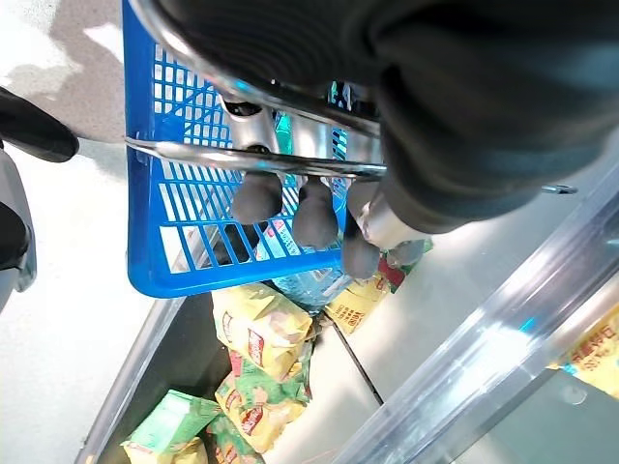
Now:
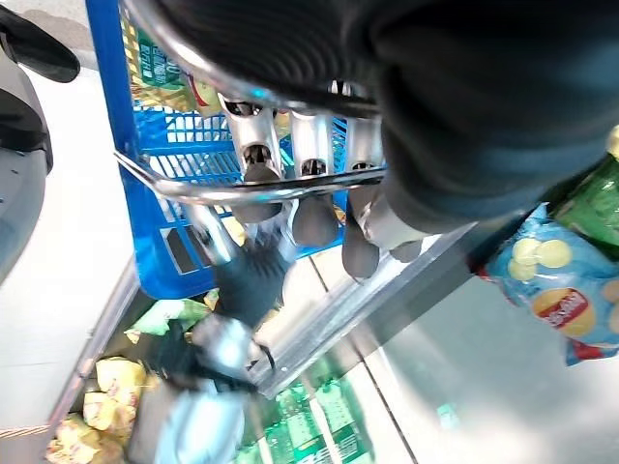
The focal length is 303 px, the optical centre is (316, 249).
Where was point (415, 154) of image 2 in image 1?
on the gripper
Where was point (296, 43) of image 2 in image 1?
on the gripper
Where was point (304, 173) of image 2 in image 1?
moved
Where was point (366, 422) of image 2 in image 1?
out of view
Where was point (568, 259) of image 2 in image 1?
out of view
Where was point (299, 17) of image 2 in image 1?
on the gripper
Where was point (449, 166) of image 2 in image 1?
on the gripper
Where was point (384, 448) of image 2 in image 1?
out of view
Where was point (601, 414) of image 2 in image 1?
out of view
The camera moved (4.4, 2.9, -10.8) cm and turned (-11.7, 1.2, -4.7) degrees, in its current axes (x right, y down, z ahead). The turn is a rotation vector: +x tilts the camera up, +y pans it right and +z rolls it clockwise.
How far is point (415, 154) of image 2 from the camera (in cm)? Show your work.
Match in image 1: it moves with the camera, so can't triangulate
Depth by eye: about 6.3 cm
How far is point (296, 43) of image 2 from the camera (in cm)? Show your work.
Match in image 1: it moves with the camera, so can't triangulate
Depth by eye: about 6.4 cm
